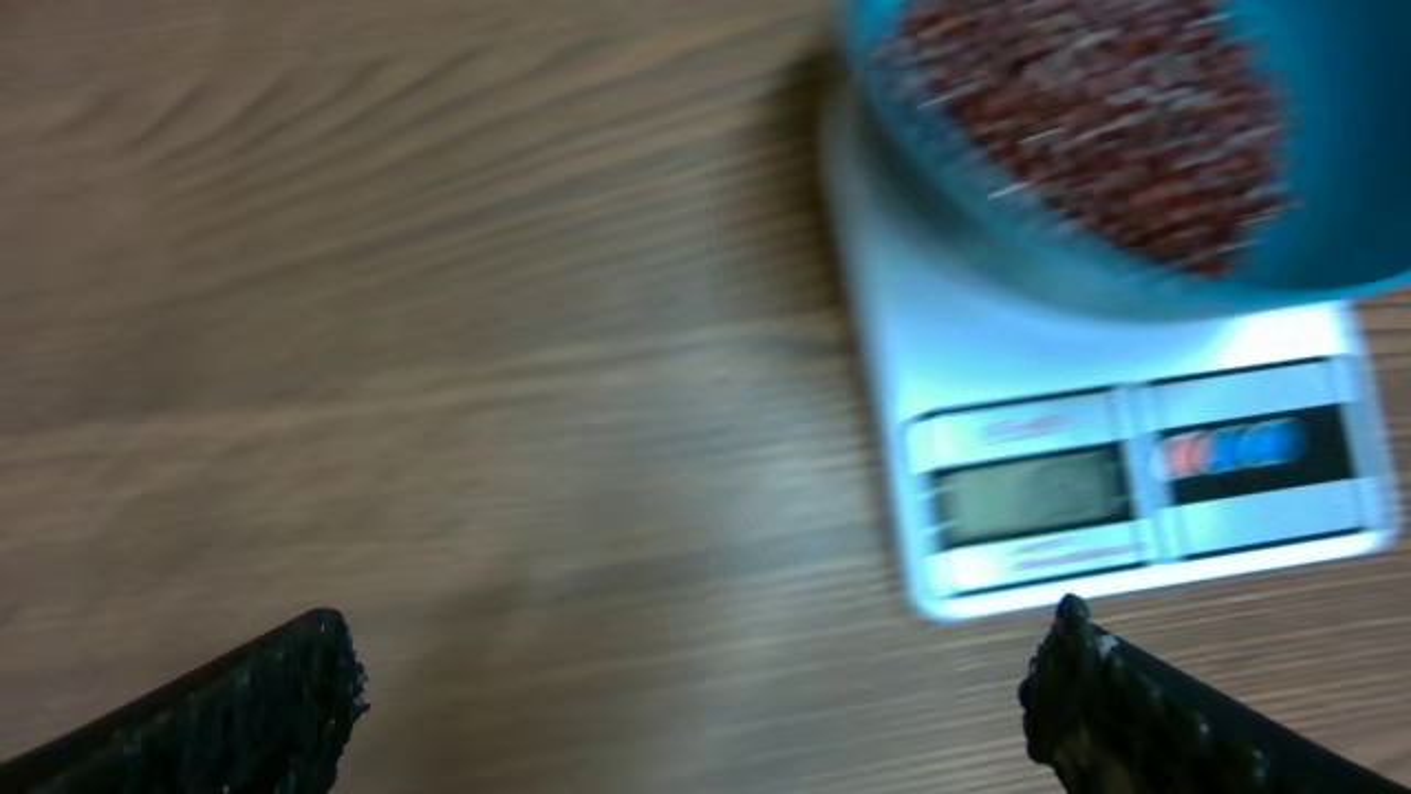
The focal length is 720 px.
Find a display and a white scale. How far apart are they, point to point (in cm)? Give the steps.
Display: at (1050, 492), depth ≈ 21.9 cm
White scale: at (1129, 455), depth ≈ 22.1 cm
Gap across the image ≈ 2.9 cm
Depth gap = 22.1 - 21.9 = 0.2 cm
Straight-line distance = √(gap across the image² + depth gap²) = √(2.9² + 0.2²) = 2.9 cm
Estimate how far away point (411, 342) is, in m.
0.239
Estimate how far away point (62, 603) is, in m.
0.217
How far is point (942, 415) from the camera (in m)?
0.220
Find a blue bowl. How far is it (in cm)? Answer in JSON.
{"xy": [1330, 254], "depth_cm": 17.7}
